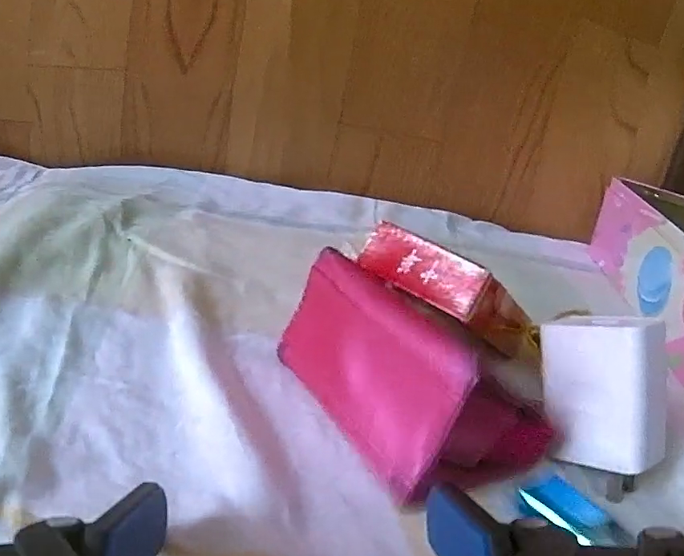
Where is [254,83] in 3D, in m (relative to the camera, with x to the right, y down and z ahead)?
(-0.067, -0.157, 0.458)

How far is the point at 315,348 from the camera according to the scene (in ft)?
0.76

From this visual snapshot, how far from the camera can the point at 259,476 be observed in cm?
18.3

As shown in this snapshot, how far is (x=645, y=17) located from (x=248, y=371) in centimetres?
45.8

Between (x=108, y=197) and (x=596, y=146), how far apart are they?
409 millimetres

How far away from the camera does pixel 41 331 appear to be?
0.23 m

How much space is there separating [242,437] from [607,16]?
1.505 ft

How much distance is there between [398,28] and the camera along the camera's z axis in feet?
1.46

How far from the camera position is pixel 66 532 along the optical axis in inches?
3.67

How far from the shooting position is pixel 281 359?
0.25 meters

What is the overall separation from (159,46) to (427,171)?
244 millimetres

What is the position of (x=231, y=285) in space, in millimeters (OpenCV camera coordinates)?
(-57, 3, 307)

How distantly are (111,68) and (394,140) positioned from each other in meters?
0.24

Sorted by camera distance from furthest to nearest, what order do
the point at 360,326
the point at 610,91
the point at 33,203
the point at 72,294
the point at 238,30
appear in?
the point at 610,91
the point at 238,30
the point at 33,203
the point at 72,294
the point at 360,326

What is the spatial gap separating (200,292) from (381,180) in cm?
25.4

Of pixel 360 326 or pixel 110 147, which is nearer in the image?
pixel 360 326

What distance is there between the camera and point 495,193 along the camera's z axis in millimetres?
514

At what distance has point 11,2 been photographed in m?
0.41

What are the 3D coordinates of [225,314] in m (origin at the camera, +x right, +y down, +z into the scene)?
(-0.055, 0.017, 0.278)

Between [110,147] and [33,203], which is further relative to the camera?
[110,147]

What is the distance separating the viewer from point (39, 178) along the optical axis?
425 mm

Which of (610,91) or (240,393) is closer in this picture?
(240,393)

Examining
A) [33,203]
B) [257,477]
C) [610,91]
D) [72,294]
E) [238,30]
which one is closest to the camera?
[257,477]
